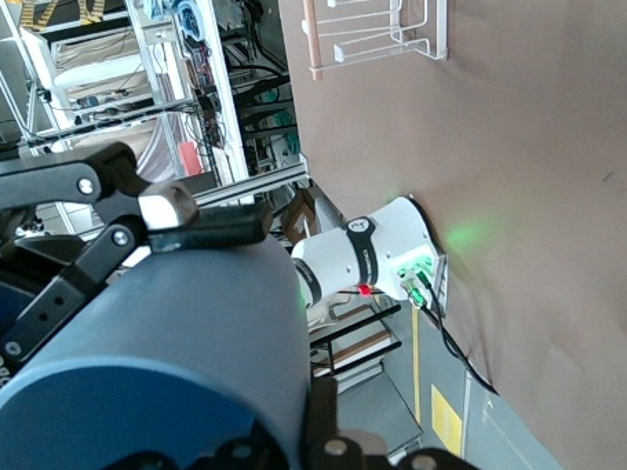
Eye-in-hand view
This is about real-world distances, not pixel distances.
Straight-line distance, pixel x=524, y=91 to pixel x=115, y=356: 625 millimeters.
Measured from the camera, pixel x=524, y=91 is 628 millimeters away.
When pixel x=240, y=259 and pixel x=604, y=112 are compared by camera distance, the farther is pixel x=604, y=112.
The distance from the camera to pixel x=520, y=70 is 624 millimeters.
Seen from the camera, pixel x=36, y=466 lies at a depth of 147 millimeters.
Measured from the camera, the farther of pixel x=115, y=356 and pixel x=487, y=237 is pixel x=487, y=237.
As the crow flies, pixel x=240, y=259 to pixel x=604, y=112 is 497 millimeters.
